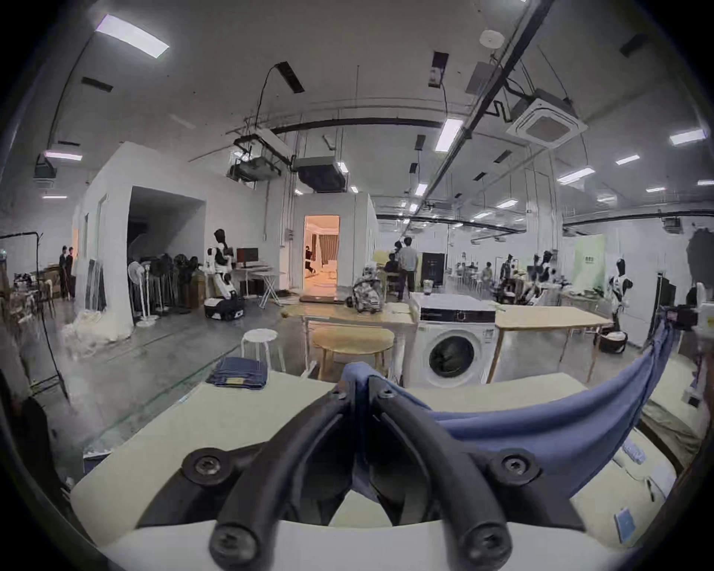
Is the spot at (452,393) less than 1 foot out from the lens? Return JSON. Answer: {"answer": false}
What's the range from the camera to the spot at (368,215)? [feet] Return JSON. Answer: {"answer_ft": 20.7}
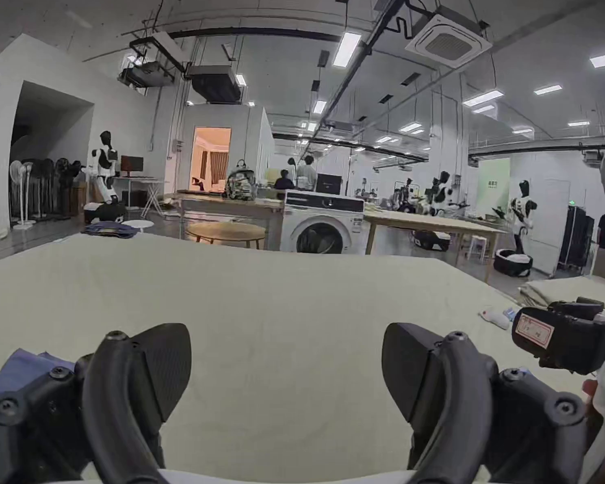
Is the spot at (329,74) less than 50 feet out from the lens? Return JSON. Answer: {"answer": true}
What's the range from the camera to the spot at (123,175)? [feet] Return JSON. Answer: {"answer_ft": 13.7}
